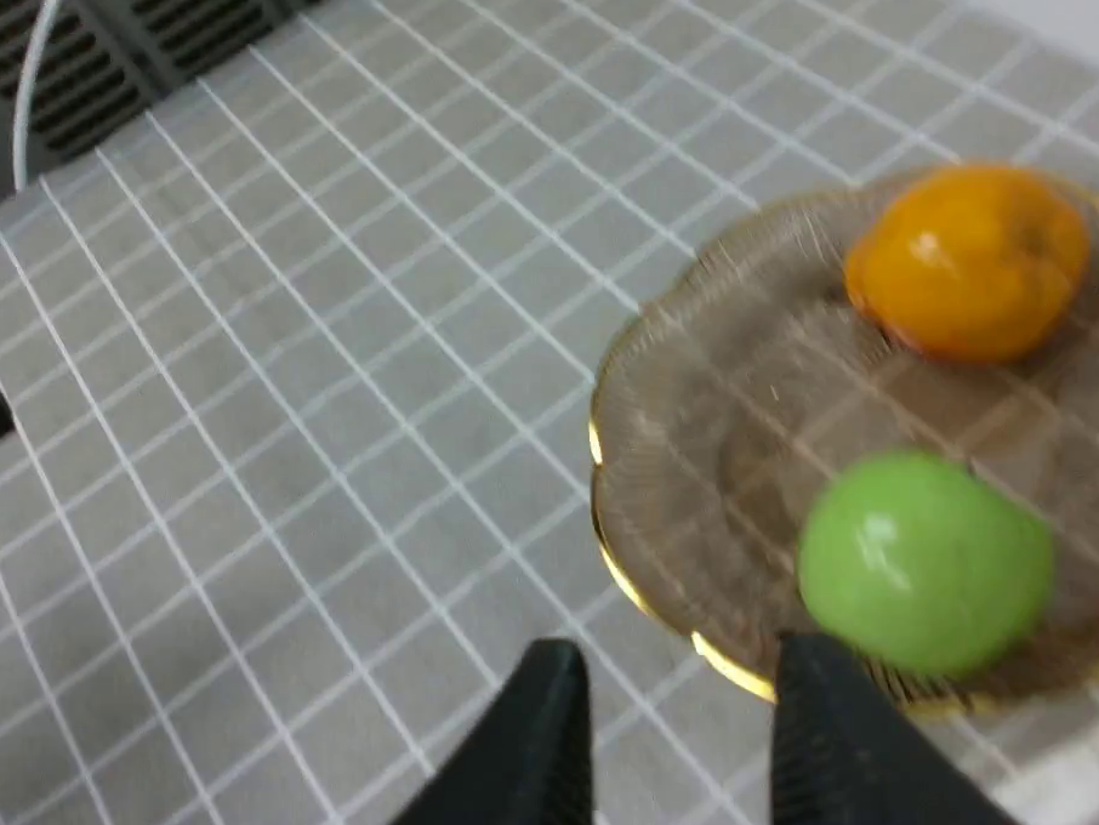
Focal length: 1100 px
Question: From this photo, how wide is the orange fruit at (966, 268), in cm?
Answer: Looks like 7.6cm.

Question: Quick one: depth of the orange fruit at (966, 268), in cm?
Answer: 39.5cm from the camera.

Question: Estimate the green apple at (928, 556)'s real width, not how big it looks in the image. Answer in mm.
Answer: My estimate is 77mm.

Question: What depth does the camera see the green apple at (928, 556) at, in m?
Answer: Close to 0.327m.

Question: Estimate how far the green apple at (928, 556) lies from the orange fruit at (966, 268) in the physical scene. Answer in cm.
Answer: 12.1cm

